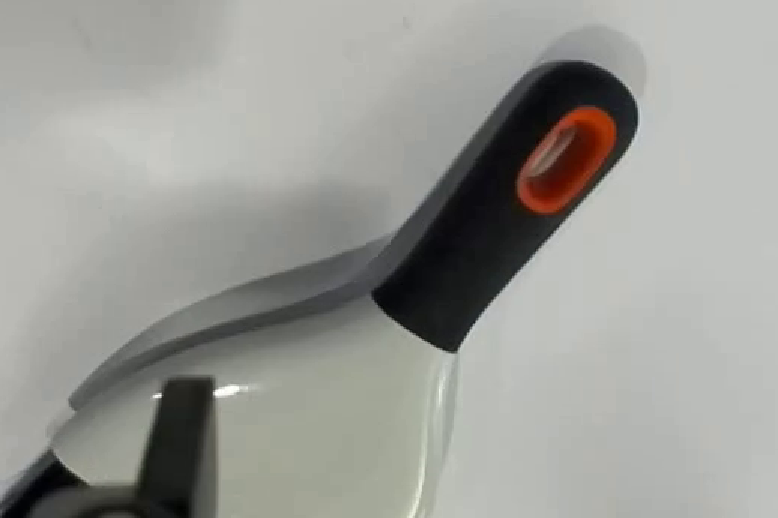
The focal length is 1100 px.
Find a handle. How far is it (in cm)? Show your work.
Pixel: (551, 140)
Endpoints: (397, 320), (609, 73)
Apparent size = √((609 - 397)² + (320 - 73)²) = 326 px
Physical size ≈ 10.0 cm
Depth = focal length × physical size / apparent size = 1100 × 10.0 / 326 = 33.7 cm
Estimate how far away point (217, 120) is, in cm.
35.8
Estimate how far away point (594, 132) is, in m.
0.331
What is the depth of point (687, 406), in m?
0.420
